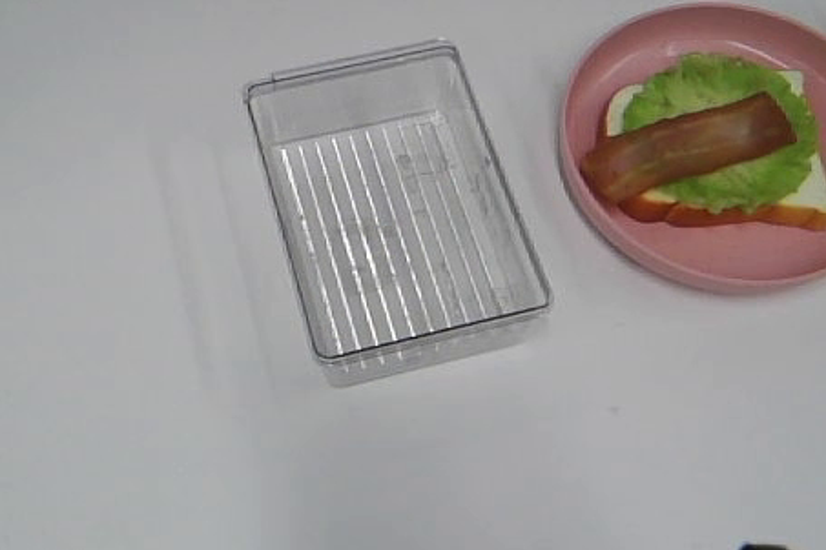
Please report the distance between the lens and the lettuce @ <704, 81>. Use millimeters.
Roughly 566 millimeters from the viewpoint.

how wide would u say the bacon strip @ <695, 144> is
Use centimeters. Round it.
Looks like 4 centimeters.

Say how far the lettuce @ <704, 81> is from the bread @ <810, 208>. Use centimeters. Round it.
approx 10 centimeters

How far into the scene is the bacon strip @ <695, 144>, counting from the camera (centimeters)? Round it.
54 centimeters.

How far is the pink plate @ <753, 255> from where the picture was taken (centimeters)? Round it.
Maybe 55 centimeters.

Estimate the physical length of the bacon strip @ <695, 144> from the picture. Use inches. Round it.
I make the bacon strip @ <695, 144> about 5 inches.

